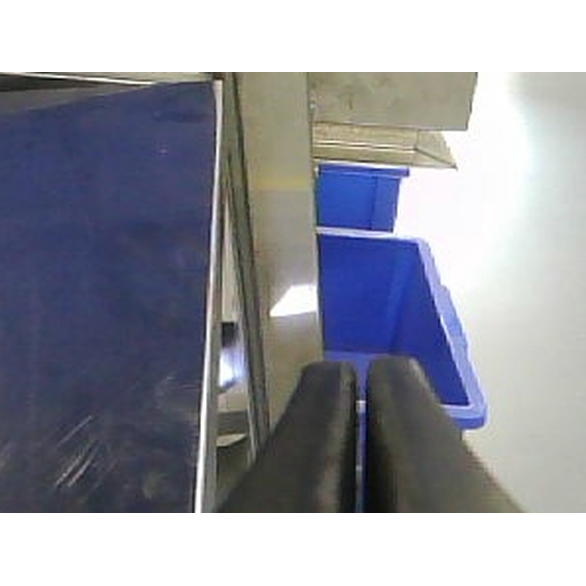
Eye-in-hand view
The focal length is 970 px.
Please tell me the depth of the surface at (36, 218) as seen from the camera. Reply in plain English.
Somewhere near 482 millimetres.
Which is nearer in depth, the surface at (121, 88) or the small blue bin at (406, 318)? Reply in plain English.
That would be the surface at (121, 88).
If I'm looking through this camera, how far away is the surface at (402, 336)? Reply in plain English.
The depth is 1247 millimetres.
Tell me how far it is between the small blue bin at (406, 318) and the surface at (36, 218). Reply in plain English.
I get 799 millimetres.
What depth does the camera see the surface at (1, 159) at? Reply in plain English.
About 541 millimetres from the camera.
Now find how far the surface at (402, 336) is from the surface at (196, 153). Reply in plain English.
Just about 747 millimetres.
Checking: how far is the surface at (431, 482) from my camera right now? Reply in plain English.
Around 88 millimetres.
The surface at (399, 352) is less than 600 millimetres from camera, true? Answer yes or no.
no
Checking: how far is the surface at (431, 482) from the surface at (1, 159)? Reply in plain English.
493 millimetres or so.
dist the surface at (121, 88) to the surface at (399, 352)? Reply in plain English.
Somewhere around 698 millimetres.
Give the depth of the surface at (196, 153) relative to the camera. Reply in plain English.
538 millimetres or so.
